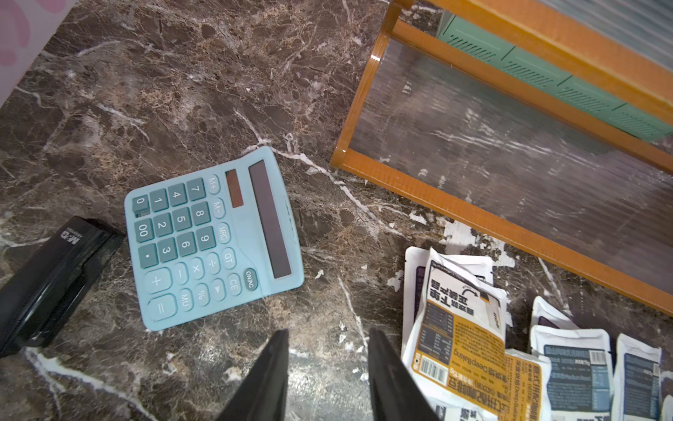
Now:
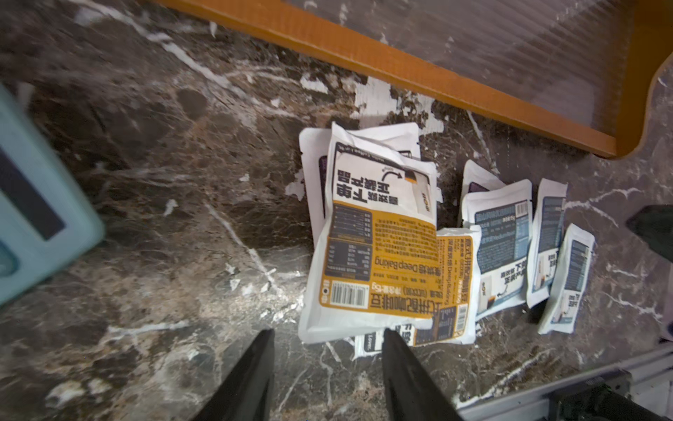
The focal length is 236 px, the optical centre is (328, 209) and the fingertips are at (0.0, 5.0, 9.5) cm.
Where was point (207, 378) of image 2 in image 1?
[307, 405]
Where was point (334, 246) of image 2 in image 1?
[425, 331]
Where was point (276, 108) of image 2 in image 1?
[391, 228]
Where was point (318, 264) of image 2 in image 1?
[413, 340]
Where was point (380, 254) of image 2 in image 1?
[458, 348]
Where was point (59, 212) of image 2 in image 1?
[291, 266]
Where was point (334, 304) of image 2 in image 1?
[422, 373]
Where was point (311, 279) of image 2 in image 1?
[408, 349]
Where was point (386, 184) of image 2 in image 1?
[465, 298]
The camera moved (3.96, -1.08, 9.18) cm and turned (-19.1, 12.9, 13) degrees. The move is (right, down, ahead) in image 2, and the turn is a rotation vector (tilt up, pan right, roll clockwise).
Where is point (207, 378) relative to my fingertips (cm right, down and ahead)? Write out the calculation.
In image 1: (307, 405)
Lens distortion: small
With the camera's turn undone = (307, 405) rotated by (19.1, -12.9, -13) degrees = (291, 306)
Shift in x = 291 - 207 = 84 px
Pixels from centre = 291 - 328 = -37 px
Depth = (focal length * move right - pixels from centre * move ahead) / shift = (236 * 3.96 - (-37) * 9.18) / 84 = (934.56 - (-339.66)) / 84 = 1274.22 / 84 = 15.2 cm
Right of the camera ≈ -7.8 cm
Down from the camera ≈ 10.2 cm
Offset = (right, down, depth) - fingertips = (-7.8, 10.2, 15.2) - (0.0, 5.0, 9.5) = (-7.8, 5.2, 5.7) cm
Would closing now pinch that exact spot? no
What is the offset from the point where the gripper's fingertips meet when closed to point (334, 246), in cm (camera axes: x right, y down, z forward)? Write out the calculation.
In image 1: (425, 331)
Lens distortion: small
With the camera's turn undone = (425, 331) rotated by (19.1, -12.9, -13) degrees = (374, 224)
Shift in x = 374 - 334 = 40 px
Pixels from centre = 374 - 328 = 46 px
Depth = (focal length * move right - pixels from centre * move ahead) / shift = (236 * 3.96 - 46 * 9.18) / 40 = (934.56 - 422.28) / 40 = 512.28 / 40 = 12.8 cm
Right of the camera = (x - centre x) * depth / focal length = (334 - 328) * 12.8 / 236 = 0.3 cm
Down from the camera = (y - centre y) * depth / focal length = (246 - 209) * 12.8 / 236 = 2.0 cm
Offset = (right, down, depth) - fingertips = (0.3, 2.0, 12.8) - (0.0, 5.0, 9.5) = (0.3, -3.0, 3.3) cm
Would closing now pinch that exact spot? no
